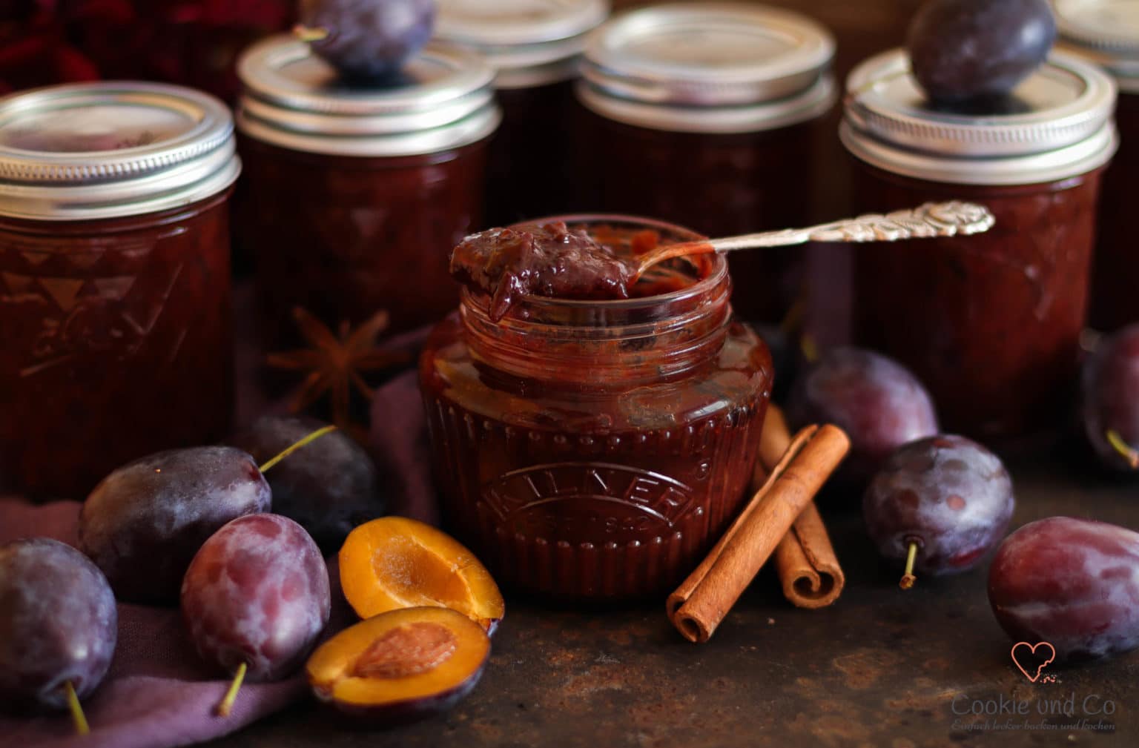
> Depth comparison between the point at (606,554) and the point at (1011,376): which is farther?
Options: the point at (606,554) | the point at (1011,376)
the point at (1011,376)
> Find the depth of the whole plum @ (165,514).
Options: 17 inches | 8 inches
17 inches
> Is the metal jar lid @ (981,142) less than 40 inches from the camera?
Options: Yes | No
Yes
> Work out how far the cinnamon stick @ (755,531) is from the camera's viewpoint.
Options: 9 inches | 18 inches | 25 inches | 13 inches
18 inches
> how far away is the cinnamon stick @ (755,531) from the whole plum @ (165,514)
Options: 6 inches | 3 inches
6 inches
